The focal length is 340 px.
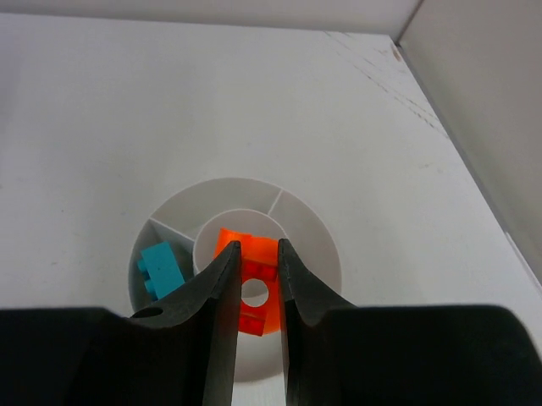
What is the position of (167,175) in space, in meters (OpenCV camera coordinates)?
(-0.116, -0.033, 0.367)

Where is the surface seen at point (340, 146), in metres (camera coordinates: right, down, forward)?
(0.089, -0.076, 0.436)

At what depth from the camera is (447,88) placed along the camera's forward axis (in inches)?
20.60

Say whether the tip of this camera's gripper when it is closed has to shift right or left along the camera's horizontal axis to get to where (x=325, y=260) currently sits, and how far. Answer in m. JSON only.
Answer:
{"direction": "right", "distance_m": 0.046}

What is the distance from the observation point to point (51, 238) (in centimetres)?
31.0

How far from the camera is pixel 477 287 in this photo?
0.365 meters

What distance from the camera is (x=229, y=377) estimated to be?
11.7cm

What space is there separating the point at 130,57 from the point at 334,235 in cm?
36.1

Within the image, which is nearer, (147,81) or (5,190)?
(5,190)

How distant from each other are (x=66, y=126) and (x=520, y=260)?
21.80 inches

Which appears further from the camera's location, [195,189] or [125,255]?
[125,255]

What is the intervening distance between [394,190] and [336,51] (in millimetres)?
272

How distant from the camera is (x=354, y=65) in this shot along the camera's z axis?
0.534 meters

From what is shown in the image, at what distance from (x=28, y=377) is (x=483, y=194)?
526mm

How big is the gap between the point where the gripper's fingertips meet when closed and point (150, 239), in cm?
12.4

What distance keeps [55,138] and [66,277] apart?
0.543ft

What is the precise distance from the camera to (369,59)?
550mm

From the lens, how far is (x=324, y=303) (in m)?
0.080

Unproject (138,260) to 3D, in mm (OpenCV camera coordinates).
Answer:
(-92, 38, 228)

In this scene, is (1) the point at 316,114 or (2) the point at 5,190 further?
(1) the point at 316,114

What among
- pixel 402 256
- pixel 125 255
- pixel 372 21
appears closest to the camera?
pixel 125 255

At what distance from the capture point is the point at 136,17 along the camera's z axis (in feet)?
1.654

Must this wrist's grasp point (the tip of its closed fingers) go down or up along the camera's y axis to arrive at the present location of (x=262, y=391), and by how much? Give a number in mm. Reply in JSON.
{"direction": "down", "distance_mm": 136}

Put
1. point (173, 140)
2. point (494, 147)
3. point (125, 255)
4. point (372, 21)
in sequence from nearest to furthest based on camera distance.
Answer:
point (125, 255)
point (173, 140)
point (494, 147)
point (372, 21)

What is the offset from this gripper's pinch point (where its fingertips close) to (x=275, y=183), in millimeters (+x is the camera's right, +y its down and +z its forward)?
(9, -45, 238)

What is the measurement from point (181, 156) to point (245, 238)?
25.6 centimetres

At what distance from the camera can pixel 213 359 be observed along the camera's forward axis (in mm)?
88
